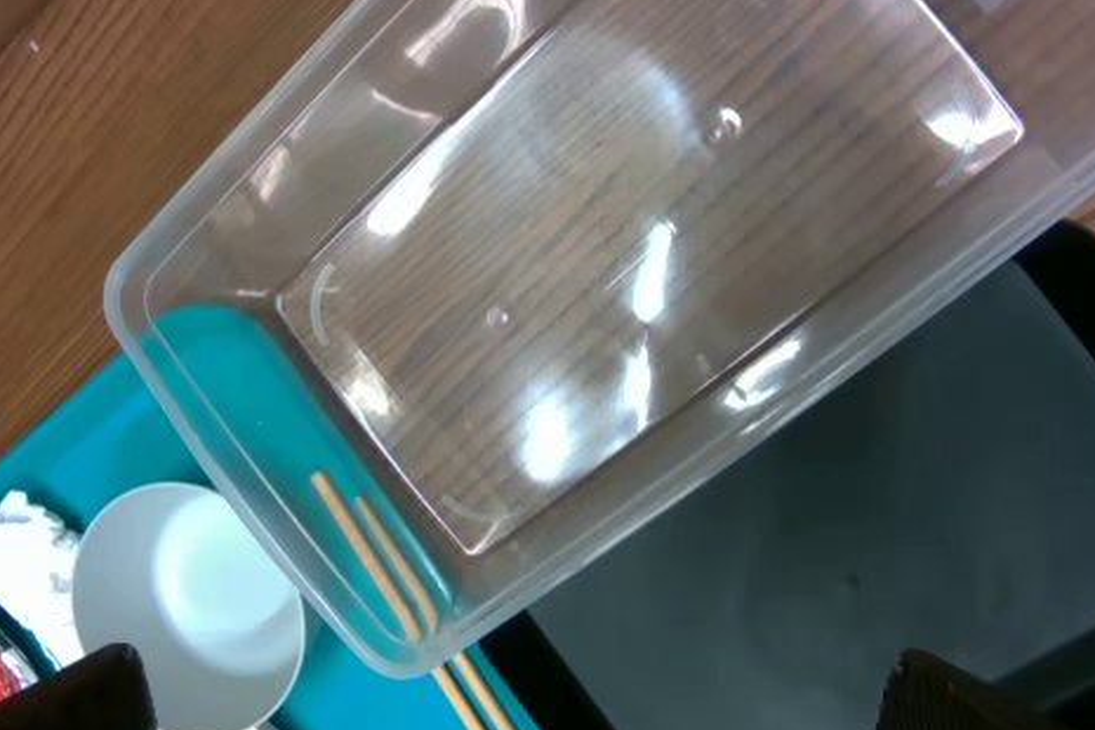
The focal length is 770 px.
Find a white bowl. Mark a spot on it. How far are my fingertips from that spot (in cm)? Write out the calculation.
Where the fingertips would meet: pixel (509, 689), depth: about 9.5 cm
White bowl: pixel (184, 592), depth: about 37.9 cm
Ahead = object depth - fingertip depth = 37.9 - 9.5 = 28.4 cm
Right of the fingertips: about -16.2 cm
Down from the fingertips: about 5.7 cm
Distance = sqrt(ahead^2 + right^2 + down^2) = sqrt(28.4^2 + (-16.2)^2 + 5.7^2) = 33.2 cm
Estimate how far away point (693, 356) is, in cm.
32.3
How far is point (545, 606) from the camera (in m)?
0.35
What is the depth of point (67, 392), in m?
0.40
